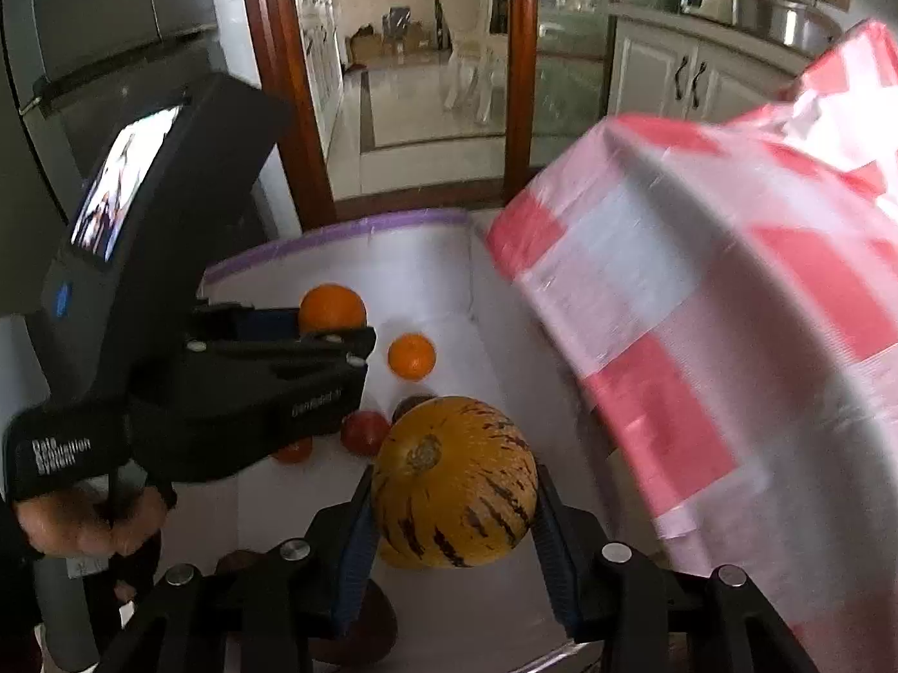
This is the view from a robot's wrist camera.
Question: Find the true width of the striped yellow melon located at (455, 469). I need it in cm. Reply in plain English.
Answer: Close to 4.3 cm.

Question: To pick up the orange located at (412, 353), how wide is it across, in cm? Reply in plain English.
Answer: It measures about 4.1 cm.

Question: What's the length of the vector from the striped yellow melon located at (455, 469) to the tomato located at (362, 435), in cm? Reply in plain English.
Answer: 21.4 cm or so.

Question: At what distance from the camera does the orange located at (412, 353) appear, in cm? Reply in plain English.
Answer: Estimated at 33.1 cm.

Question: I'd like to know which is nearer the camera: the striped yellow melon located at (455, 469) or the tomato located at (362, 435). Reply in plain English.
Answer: It's the striped yellow melon.

